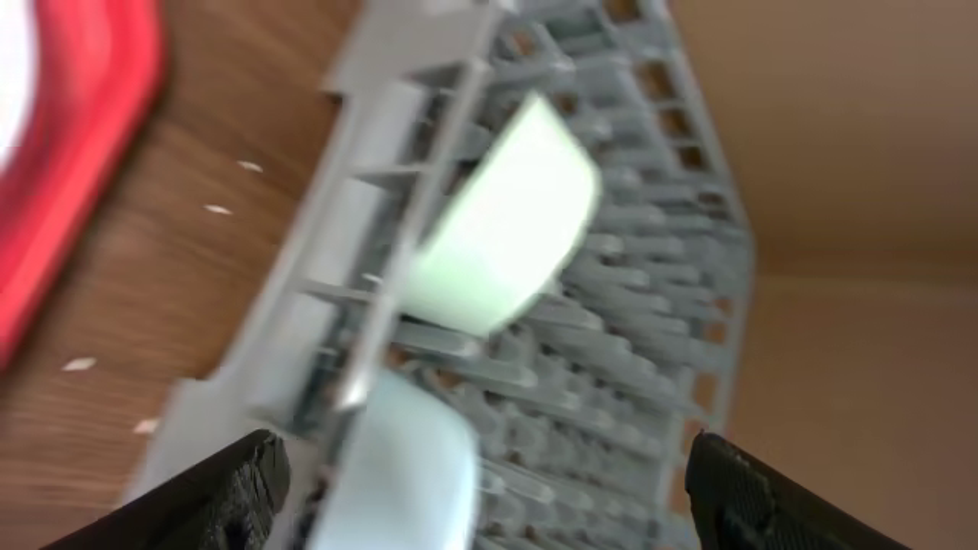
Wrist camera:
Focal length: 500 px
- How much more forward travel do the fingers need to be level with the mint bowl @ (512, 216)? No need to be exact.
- The approach-axis offset between the TCP and the mint bowl @ (512, 216) is 10 centimeters.
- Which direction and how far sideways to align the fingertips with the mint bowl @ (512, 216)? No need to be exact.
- The left/right gap between the gripper fingers and the mint bowl @ (512, 216) measures 1 centimeter to the right.
